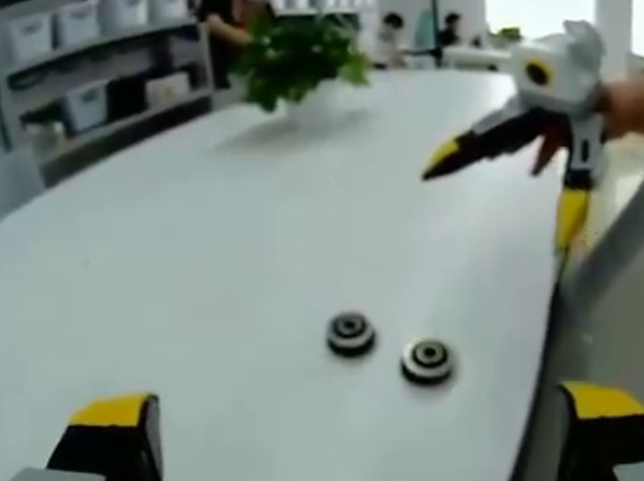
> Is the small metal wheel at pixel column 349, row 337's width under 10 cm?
Yes
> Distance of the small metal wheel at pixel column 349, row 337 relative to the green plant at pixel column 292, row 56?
About 68.6 cm
